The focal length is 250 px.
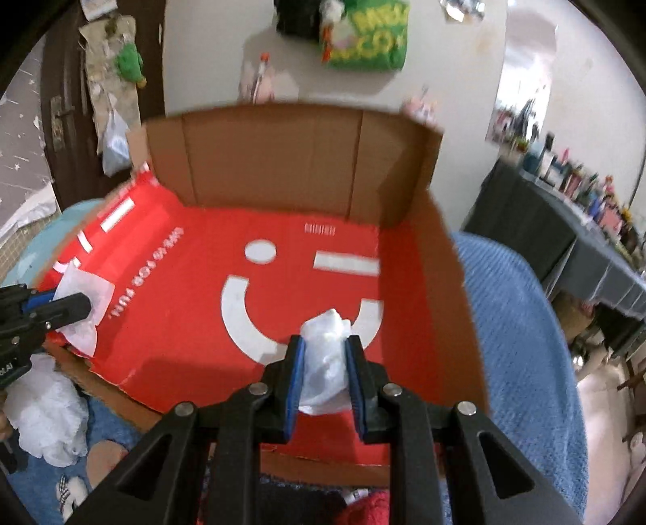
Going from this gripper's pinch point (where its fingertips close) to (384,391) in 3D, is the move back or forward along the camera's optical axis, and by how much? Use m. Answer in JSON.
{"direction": "back", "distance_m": 0.055}

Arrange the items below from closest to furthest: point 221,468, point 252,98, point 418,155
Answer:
point 221,468 < point 418,155 < point 252,98

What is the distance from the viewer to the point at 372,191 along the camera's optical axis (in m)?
0.258

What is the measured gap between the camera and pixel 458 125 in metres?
0.828

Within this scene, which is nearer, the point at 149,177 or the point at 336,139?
the point at 336,139

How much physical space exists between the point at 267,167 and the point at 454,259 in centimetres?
21.9

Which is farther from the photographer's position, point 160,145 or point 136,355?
point 160,145

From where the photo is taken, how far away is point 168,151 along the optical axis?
244 millimetres

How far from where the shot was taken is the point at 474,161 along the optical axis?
0.921m

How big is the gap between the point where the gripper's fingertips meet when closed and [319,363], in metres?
0.024

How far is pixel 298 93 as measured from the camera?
0.883 meters

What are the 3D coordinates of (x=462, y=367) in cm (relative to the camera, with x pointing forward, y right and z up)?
(10.9, 7.2, -4.5)

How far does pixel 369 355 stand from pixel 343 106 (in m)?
0.226

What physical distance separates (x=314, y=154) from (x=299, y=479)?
271mm

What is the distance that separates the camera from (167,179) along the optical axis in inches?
10.78

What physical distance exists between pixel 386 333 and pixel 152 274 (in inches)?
9.23

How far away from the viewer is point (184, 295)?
0.647ft

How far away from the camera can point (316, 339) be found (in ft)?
0.385

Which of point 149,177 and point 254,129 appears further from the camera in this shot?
point 149,177

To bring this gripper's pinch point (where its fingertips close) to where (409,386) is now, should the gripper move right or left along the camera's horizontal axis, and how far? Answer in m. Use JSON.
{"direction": "right", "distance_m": 0.056}

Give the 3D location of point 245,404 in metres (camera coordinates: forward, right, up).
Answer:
(0.066, -0.024, -0.038)

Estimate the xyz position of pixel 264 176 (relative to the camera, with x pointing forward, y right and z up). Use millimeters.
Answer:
(265, -69, 120)

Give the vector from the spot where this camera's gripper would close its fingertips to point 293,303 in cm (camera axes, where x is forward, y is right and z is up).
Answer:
(7.5, -2.6, 1.7)

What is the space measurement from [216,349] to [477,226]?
1.286m

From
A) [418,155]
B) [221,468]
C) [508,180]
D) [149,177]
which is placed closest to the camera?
[221,468]

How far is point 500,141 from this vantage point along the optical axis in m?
0.806

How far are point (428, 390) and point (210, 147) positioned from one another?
0.321 metres
